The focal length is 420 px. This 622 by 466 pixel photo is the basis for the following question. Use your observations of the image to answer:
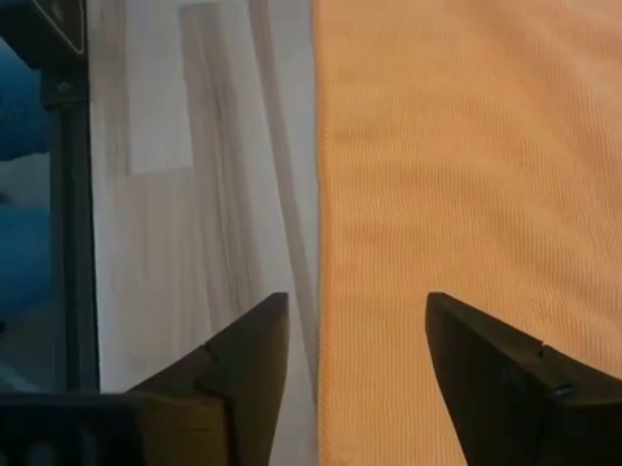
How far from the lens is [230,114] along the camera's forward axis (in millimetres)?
241

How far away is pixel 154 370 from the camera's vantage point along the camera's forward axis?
0.20 m

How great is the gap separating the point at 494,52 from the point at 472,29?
21mm

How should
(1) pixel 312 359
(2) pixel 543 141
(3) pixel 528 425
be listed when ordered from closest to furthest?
(3) pixel 528 425 < (1) pixel 312 359 < (2) pixel 543 141

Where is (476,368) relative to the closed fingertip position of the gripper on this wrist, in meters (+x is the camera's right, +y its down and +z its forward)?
(0.019, 0.007, -0.030)

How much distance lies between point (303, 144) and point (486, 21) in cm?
14.8

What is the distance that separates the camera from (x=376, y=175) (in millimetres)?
232

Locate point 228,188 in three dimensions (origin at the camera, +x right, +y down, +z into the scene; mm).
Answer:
(-44, -24, 228)

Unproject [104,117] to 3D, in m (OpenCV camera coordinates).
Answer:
(-0.117, -0.066, 0.238)

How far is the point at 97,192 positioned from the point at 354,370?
16.3cm

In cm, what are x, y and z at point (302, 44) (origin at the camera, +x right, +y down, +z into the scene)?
(-0.5, -11.5, 25.7)

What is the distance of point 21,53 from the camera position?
214 millimetres

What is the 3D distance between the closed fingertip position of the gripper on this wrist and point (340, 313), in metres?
0.10

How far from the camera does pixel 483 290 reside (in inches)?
8.43

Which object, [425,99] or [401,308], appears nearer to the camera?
[401,308]

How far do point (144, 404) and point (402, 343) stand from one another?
0.19 meters

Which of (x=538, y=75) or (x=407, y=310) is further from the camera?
(x=538, y=75)

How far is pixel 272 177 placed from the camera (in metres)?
0.23

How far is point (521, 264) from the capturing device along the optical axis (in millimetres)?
216

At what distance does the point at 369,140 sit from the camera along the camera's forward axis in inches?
9.40

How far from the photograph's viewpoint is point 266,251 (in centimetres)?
21.8

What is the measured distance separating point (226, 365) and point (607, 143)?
0.26 meters

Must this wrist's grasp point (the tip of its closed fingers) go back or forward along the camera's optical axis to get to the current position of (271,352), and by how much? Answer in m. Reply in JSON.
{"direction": "back", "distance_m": 0.029}

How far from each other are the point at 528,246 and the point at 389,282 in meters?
0.08

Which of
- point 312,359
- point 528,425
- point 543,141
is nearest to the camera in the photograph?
point 528,425

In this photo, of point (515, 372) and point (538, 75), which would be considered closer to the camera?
point (515, 372)

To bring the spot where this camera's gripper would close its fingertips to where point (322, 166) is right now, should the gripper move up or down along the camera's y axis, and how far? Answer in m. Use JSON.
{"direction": "up", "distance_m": 0.056}
